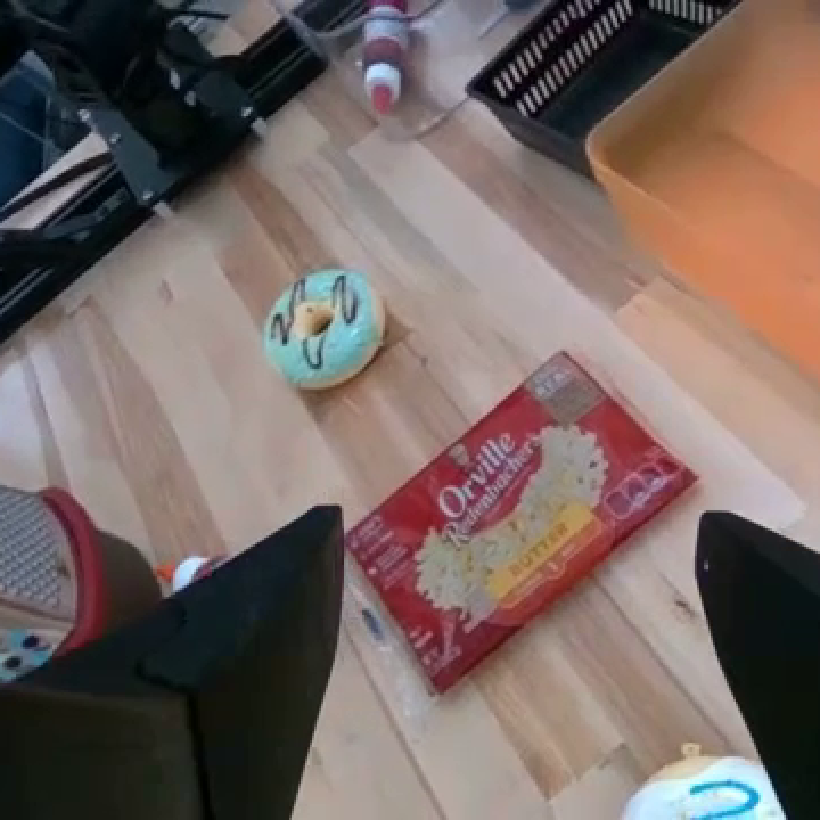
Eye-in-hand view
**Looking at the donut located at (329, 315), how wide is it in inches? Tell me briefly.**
Close to 3.0 inches.

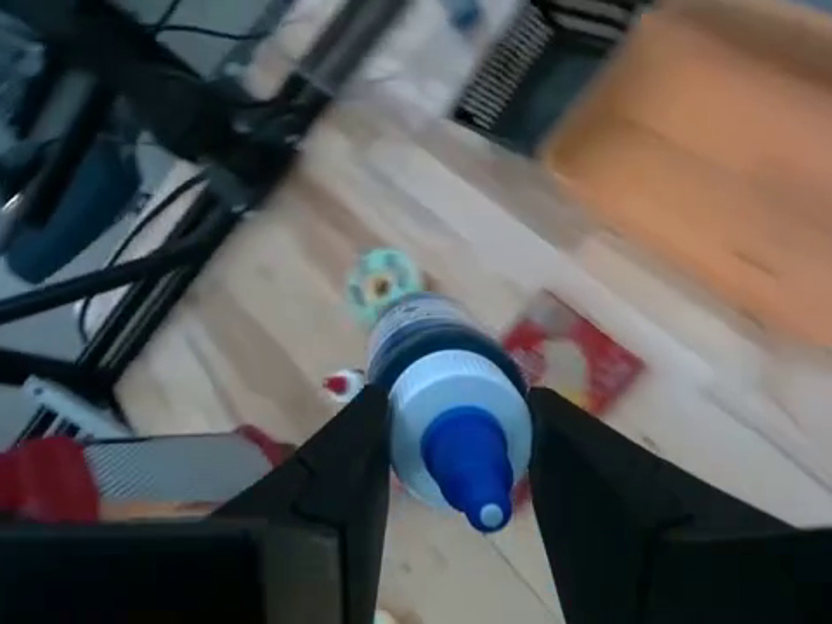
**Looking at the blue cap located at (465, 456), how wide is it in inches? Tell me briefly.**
Close to 0.5 inches.

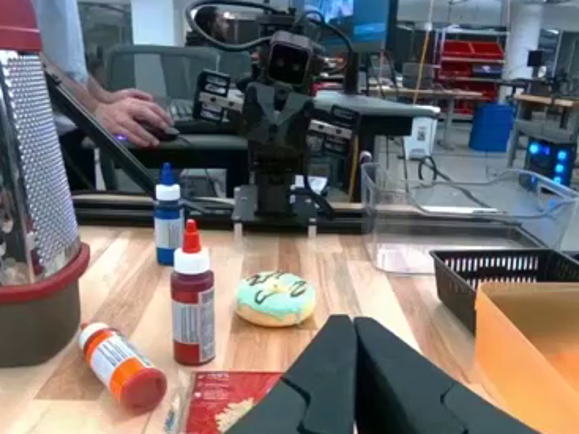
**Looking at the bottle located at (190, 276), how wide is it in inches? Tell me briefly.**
Close to 1.3 inches.

